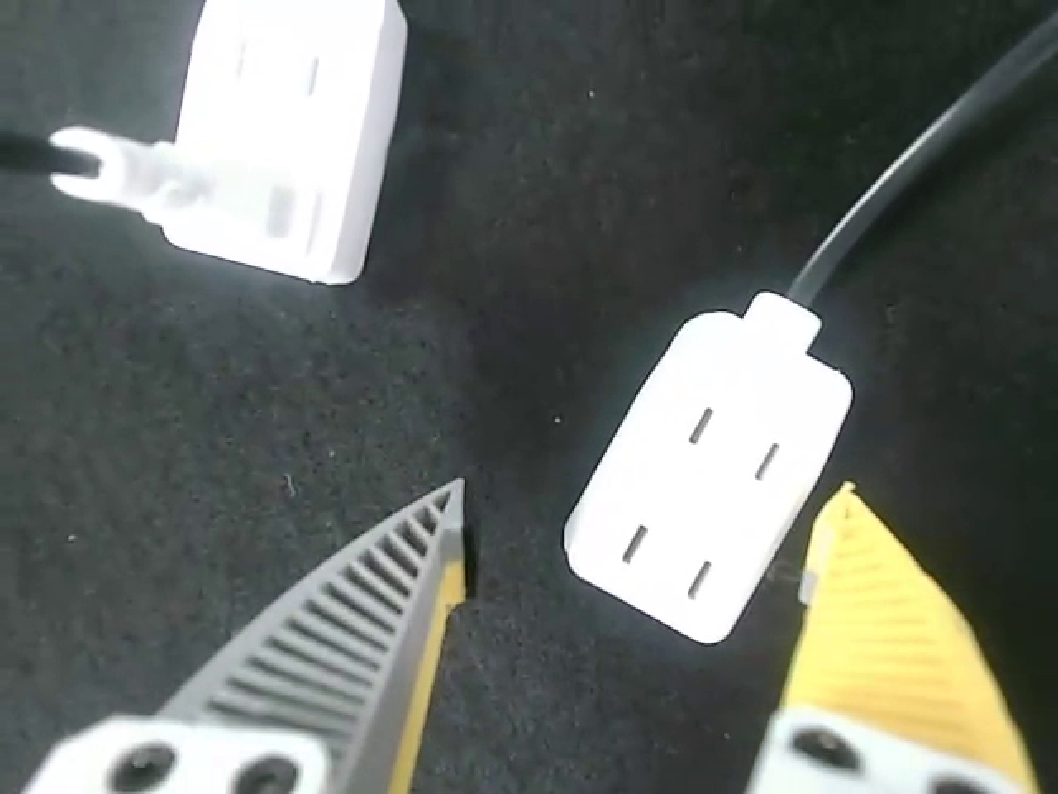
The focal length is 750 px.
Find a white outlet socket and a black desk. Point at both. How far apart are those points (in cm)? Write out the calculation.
White outlet socket: at (711, 480), depth ≈ 11.7 cm
Black desk: at (248, 463), depth ≈ 14.6 cm
Offset across the image ≈ 8.2 cm
Depth offset = 14.6 - 11.7 = 2.9 cm
Distance = √(offset across the image² + depth offset²) = √(8.2² + 2.9²) = 8.7 cm
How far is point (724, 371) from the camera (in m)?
0.117
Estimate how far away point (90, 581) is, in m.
0.150
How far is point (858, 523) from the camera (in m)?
0.118
